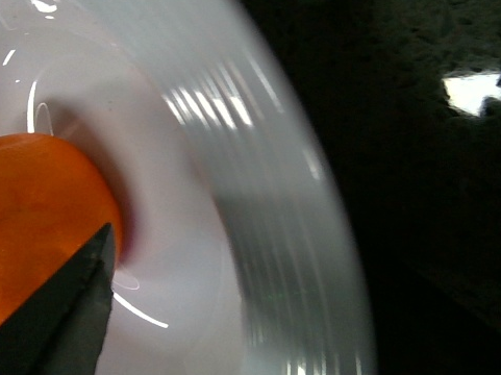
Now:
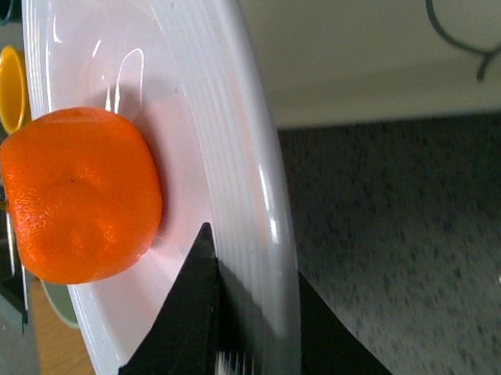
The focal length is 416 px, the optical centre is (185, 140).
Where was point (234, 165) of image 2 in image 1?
moved
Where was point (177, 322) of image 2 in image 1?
on the gripper
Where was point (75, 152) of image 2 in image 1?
moved
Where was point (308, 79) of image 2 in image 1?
out of view
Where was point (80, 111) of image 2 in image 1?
moved
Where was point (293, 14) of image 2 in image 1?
out of view
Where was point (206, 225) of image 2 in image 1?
on the gripper
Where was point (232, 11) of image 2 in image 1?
moved
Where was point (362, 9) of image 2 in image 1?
out of view
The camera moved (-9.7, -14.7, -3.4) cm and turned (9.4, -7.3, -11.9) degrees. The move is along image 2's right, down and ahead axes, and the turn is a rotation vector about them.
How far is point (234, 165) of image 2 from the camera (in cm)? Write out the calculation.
Match in image 1: it moved, so can't triangulate
Depth by eye: about 6.7 cm
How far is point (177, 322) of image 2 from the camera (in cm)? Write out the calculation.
Match in image 1: it moves with the camera, so can't triangulate
Depth by eye: about 6.8 cm
